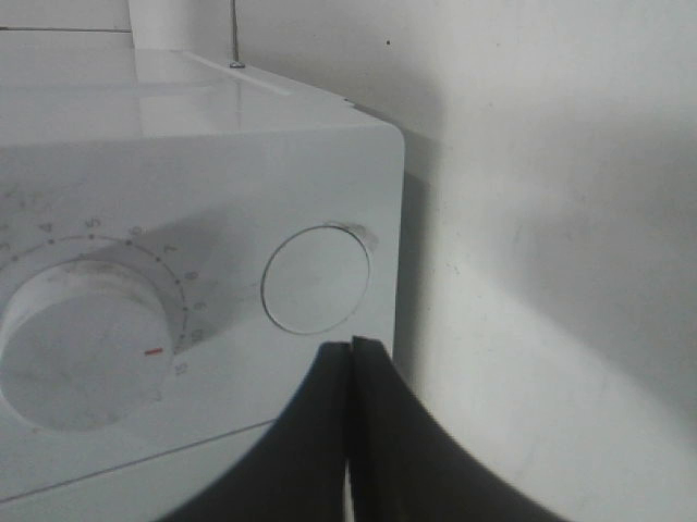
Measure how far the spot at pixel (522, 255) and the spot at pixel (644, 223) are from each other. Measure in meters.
0.04 meters

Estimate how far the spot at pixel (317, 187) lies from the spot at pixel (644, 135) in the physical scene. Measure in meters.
0.08 meters

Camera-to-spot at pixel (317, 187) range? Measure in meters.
0.16 meters

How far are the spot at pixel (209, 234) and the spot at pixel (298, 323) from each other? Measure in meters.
0.04 meters

